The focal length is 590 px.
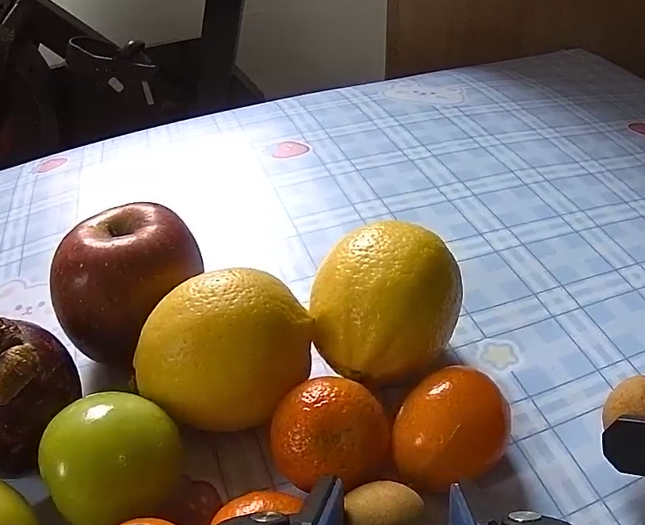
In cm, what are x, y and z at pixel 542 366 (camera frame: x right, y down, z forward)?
(8.8, 4.1, 22.4)

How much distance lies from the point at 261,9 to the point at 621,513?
1200 millimetres

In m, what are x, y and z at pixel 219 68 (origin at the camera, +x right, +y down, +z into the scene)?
(-0.177, -0.326, 0.949)

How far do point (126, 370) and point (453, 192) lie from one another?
20.1cm

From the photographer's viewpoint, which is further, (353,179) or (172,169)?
(172,169)

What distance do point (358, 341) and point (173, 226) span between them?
88 millimetres

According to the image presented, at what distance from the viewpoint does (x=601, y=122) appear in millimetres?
409

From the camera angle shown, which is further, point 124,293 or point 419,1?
point 419,1

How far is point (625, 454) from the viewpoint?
0.155m

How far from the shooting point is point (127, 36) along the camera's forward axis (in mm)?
1208

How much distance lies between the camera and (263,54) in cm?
122.9

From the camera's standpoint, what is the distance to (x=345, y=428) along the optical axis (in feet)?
0.565

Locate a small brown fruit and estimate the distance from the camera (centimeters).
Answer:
(383, 521), 15.4 centimeters

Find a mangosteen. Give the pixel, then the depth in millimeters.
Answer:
(1, 396), 166 millimeters

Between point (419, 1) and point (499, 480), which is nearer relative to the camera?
point (499, 480)

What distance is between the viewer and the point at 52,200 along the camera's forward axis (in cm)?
35.9

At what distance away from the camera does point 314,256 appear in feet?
0.950

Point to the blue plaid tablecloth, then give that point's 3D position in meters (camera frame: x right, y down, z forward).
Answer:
(564, 210), at (0.134, -0.032, 0.312)

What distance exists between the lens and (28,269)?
0.301 m

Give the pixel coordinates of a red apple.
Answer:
(126, 279)
